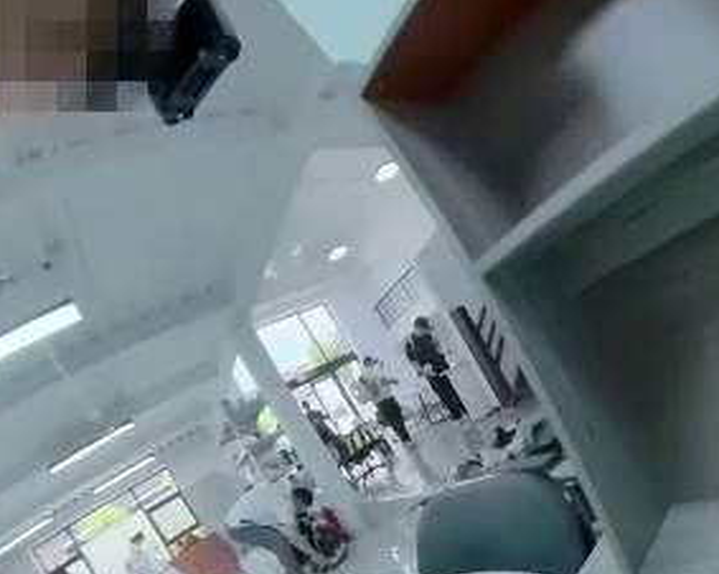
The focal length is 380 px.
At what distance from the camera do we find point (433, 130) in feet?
1.381

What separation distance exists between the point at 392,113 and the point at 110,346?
3617 mm

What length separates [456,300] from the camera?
4453 millimetres

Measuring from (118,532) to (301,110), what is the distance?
4579 mm

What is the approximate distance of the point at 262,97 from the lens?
2.408 m

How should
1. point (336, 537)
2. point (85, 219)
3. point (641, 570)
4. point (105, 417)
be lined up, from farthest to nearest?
1. point (105, 417)
2. point (336, 537)
3. point (85, 219)
4. point (641, 570)

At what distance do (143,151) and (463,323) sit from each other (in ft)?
11.082

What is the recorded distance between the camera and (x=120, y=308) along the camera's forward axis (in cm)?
317.3

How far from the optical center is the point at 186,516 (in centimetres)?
367.7

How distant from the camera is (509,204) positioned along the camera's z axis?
42.1 centimetres

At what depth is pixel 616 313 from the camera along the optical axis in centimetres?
35.6

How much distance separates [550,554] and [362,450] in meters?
3.773

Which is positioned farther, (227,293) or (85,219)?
(227,293)

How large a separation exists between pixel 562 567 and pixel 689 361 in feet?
1.179

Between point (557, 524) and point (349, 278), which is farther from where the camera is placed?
point (349, 278)

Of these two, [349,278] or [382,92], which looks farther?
[349,278]

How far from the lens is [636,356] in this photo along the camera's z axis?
0.342m

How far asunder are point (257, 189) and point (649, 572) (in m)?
3.115

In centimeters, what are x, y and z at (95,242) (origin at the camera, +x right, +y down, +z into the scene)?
(-172.9, -39.5, 246.2)

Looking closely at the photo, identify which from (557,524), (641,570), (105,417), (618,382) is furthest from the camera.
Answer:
(105,417)

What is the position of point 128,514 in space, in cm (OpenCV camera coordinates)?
(-281.7, 237.1, 364.7)

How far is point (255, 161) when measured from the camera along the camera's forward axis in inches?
109.50

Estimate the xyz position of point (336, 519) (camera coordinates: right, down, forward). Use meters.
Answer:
(-0.281, 2.187, 3.225)
